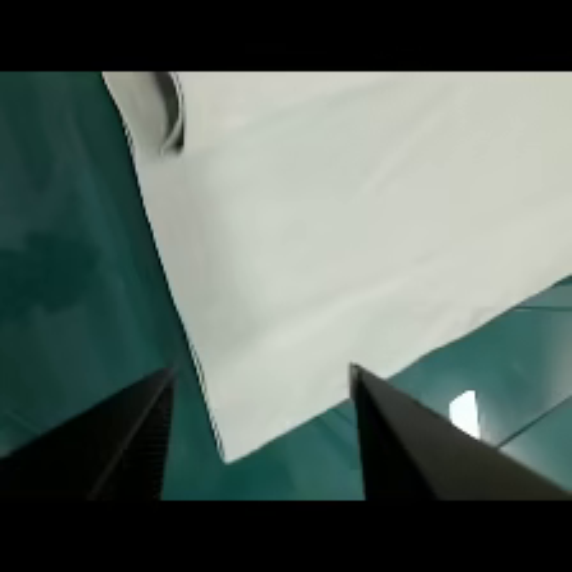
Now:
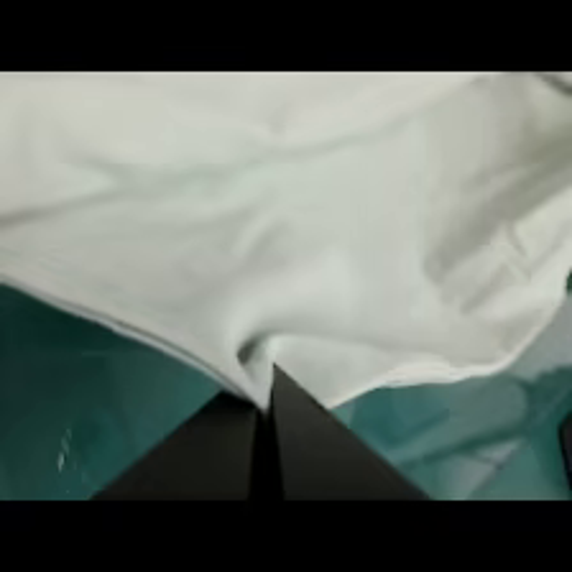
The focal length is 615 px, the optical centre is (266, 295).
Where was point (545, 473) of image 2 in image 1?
out of view
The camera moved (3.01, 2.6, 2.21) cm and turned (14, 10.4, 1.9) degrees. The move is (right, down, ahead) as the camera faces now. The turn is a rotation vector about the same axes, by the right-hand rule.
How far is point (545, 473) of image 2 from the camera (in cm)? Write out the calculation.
Same point in image 1: out of view, so can't triangulate
Depth by eye ≈ 57.7 cm
